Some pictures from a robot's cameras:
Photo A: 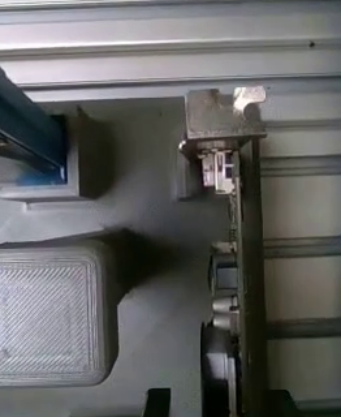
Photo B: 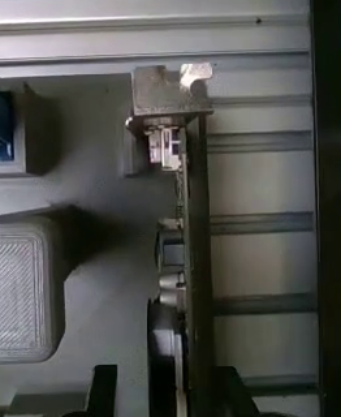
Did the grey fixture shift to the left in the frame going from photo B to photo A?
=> No.
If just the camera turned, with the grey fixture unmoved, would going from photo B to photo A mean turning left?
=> Yes.
